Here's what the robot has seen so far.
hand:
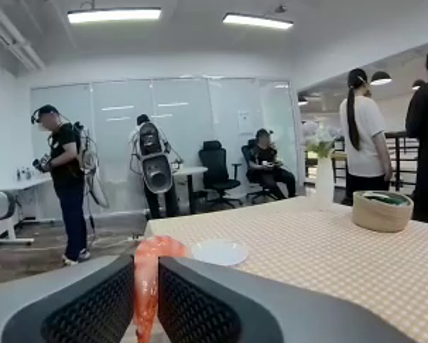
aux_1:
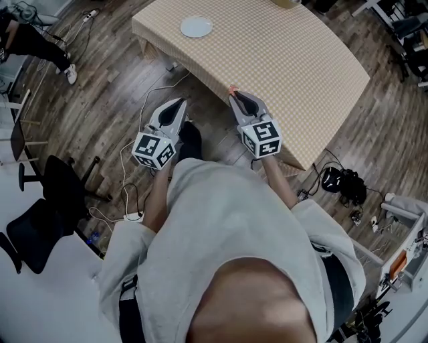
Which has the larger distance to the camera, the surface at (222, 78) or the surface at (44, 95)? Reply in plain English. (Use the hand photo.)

The surface at (222, 78) is further away.

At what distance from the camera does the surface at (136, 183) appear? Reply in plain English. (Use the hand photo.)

It's roughly 10.9 feet from the lens.

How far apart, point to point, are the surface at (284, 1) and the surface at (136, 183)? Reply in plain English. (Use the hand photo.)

I'd say 13.8 feet.

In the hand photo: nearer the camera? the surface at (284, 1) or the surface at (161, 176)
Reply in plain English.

The surface at (161, 176) is closest.

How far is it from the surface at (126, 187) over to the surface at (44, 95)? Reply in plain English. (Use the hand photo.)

It's about 6.9 feet.

